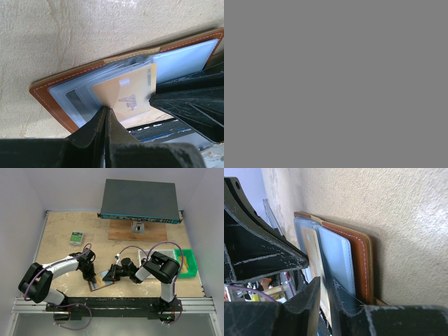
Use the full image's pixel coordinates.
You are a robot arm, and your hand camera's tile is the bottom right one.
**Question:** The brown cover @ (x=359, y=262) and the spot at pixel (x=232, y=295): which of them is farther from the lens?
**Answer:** spot at pixel (x=232, y=295)

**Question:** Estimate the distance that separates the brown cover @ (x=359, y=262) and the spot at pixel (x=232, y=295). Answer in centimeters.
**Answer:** 131.7

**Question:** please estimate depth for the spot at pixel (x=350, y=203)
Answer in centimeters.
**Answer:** 9.7

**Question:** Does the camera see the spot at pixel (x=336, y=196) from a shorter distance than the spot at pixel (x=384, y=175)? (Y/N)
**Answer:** N

